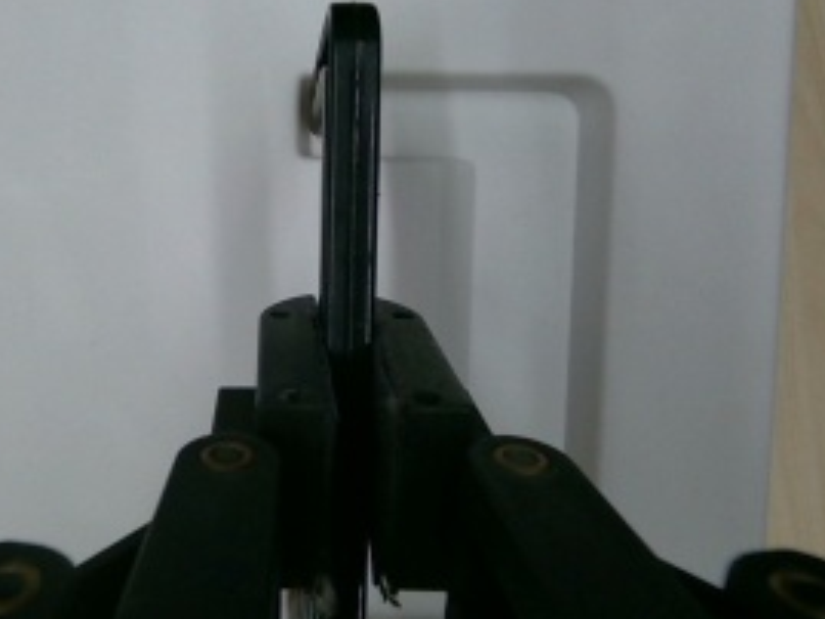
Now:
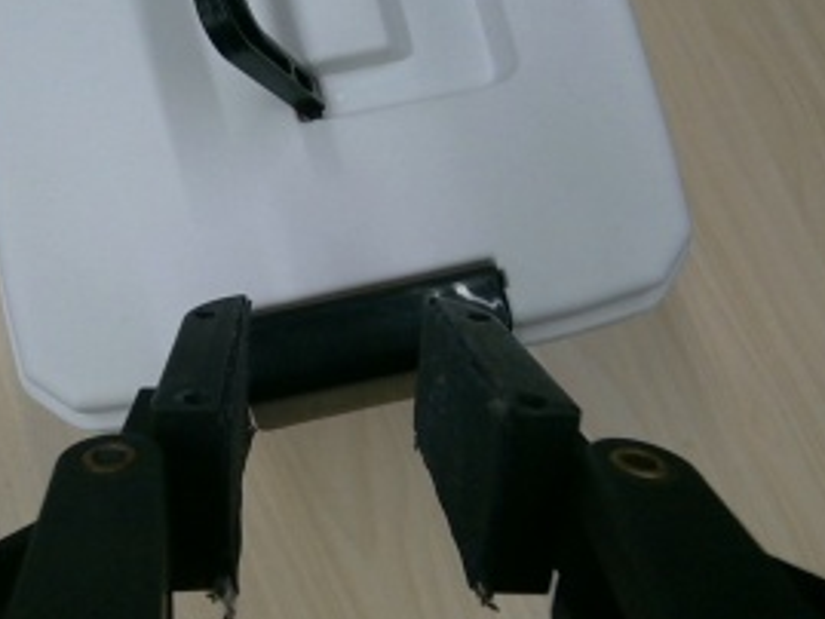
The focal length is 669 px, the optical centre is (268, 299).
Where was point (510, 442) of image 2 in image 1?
on the gripper
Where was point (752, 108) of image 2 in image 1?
[816, 406]
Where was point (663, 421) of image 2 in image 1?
out of view
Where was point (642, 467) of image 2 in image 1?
on the gripper
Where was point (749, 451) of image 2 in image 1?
out of view
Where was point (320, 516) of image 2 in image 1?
out of view
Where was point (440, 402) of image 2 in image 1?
on the gripper
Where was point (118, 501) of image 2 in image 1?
on the gripper
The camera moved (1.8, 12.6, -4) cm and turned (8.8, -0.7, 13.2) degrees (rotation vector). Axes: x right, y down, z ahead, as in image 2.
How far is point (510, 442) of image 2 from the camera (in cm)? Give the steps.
In image 1: it moves with the camera, so can't triangulate
Estimated depth ≈ 7.2 cm
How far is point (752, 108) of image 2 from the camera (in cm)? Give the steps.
In image 1: (816, 406)
Lens distortion: small
Corrected for the turn = (816, 406) rotated by (-8.8, 0.7, -13.2) degrees = (865, 380)
Shift in y = 380 − 108 = 272 px
Pixels from centre = 380 − 299 = 81 px
Depth = (focal length × move down − pixels from centre × move ahead) / shift = (669 × 12.6 − 81 × (-4)) / 272 = (8429.4 − (-324)) / 272 = 8753.4 / 272 = 32.2 cm
